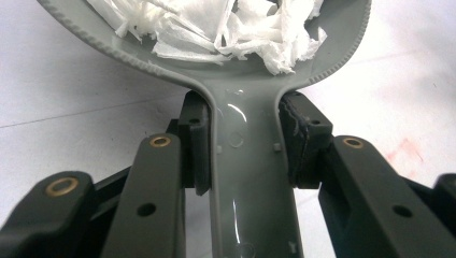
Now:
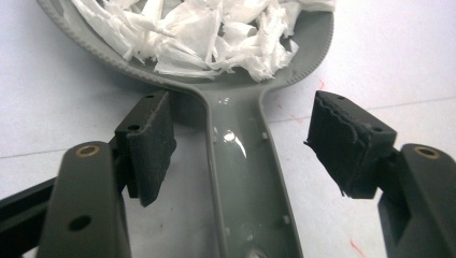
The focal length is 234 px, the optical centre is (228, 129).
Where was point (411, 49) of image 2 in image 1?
hidden
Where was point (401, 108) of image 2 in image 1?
[349, 67]
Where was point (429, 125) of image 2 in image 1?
[371, 79]
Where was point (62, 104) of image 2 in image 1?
[65, 77]
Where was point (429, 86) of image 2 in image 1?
[370, 49]
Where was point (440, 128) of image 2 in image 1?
[379, 82]
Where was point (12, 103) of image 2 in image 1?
[20, 78]
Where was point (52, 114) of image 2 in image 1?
[57, 86]
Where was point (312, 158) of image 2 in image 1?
hidden
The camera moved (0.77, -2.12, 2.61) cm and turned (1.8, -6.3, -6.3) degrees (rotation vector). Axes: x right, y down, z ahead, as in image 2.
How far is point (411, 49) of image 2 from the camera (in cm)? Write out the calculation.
Match in image 1: hidden, so can't triangulate
Depth ≈ 21.5 cm
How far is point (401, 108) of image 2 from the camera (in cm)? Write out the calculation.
Match in image 1: (349, 67)
Lens distortion: small
Corrected for the turn = (349, 67) rotated by (-1.8, 6.3, 6.3) degrees = (389, 87)
Shift in y = 87 - 108 = -21 px
Pixels from centre = 87 - 129 = -42 px
Depth = (focal length * move down - pixels from centre * move ahead) / shift = (234 * (-2.12) - (-42) * 2.61) / (-21) = (-496.08 - (-109.62)) / (-21) = -386.46 / (-21) = 18.4 cm
